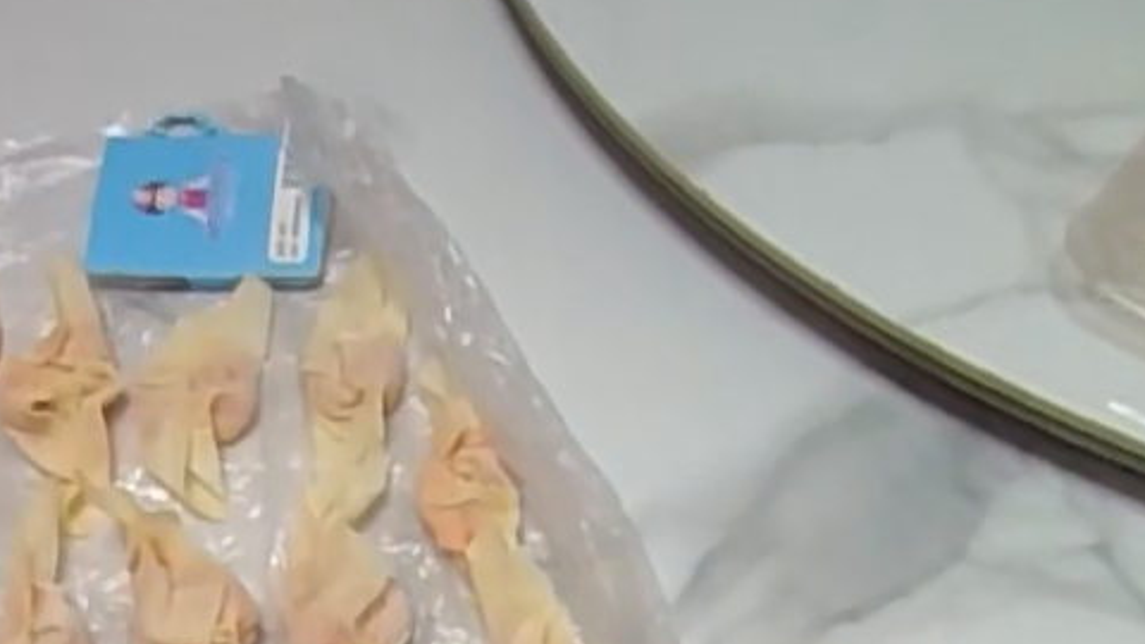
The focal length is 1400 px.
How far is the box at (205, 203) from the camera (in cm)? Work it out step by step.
Edge pixels: (90, 208), (329, 207)
Actual size ≈ 7.9 cm
Size in pixels = √((329 − 90)² + (208 − 207)²) = 239 px
Distance = focal length × actual size / size in pixels = 1400 × 7.9 / 239 = 46.3 cm
